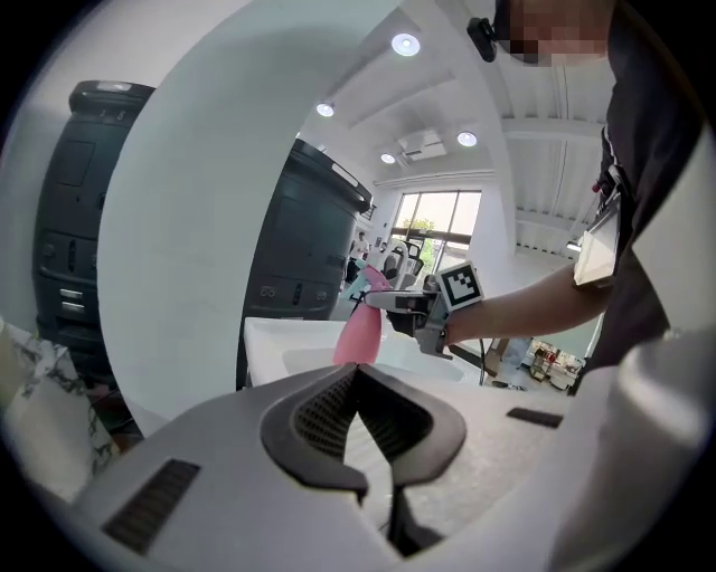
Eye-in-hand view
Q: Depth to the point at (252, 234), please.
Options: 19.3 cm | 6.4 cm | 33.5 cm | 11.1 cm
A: 19.3 cm
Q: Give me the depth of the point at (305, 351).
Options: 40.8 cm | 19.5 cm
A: 40.8 cm
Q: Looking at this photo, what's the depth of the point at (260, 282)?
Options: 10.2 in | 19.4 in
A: 19.4 in
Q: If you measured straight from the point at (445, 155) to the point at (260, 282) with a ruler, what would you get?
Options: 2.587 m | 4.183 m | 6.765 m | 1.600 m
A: 6.765 m
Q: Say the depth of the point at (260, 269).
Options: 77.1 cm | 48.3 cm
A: 48.3 cm
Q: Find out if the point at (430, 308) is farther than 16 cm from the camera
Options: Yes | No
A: Yes
